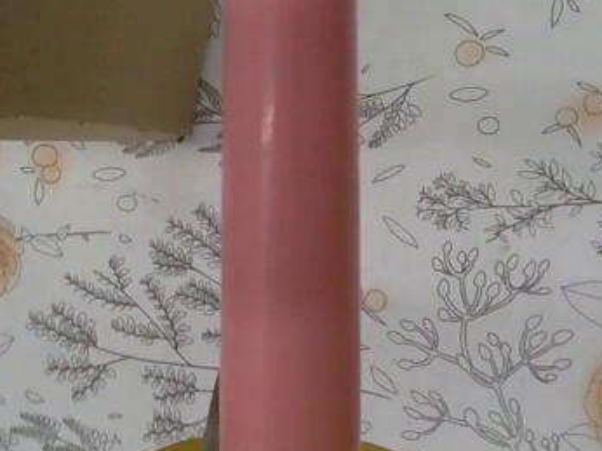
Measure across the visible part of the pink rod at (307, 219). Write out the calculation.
Real size: about 1.2 cm
Endpoints: (225, 218), (357, 220)
Size in the image = sqrt((357 - 225)^2 + (220 - 218)^2) = 132 px
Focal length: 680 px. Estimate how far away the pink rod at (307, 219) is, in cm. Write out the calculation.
Distance = focal length * real size / size in the image = 680 * 1.2 / 132 = 6.2 cm
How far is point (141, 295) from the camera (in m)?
0.226
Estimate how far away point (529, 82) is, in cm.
20.6
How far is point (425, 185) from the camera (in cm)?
21.2
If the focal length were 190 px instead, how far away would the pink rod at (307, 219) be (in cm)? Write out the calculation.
Distance = focal length * real size / size in the image = 190 * 1.2 / 132 = 1.7 cm
